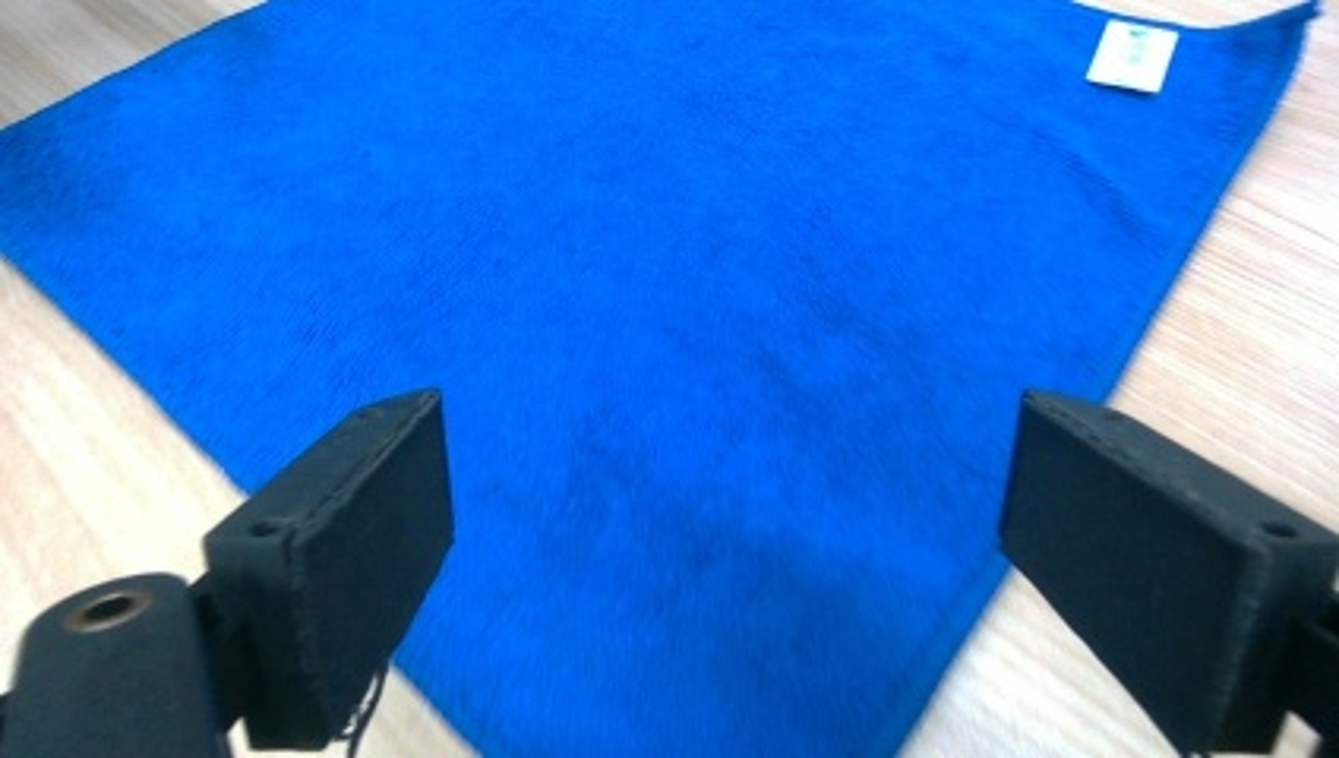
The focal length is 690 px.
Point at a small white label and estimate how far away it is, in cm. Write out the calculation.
Location: (1135, 48)
Endpoints: (1098, 50), (1166, 62)
Size in pixels = √((1166 − 1098)² + (62 − 50)²) = 69 px
Actual size ≈ 2.2 cm
Distance = focal length × actual size / size in pixels = 690 × 2.2 / 69 = 22.0 cm
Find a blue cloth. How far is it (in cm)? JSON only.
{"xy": [731, 232], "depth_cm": 19.2}
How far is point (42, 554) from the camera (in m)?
0.150
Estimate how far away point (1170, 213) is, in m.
0.192
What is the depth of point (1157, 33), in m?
0.232
